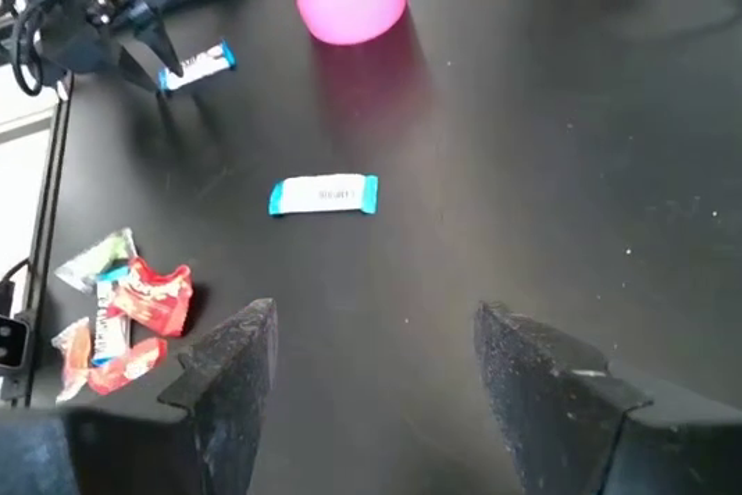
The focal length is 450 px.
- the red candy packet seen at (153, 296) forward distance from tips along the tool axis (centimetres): 23.5
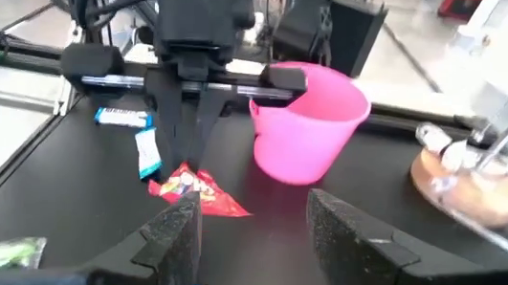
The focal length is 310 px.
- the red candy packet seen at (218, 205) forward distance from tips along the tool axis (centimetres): 9.8
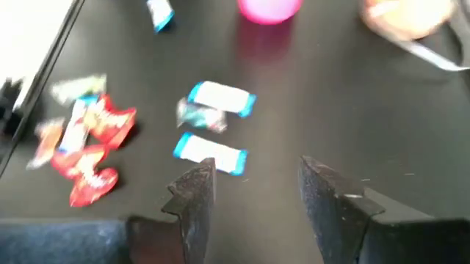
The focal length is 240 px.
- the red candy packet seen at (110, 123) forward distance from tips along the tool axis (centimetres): 21.0
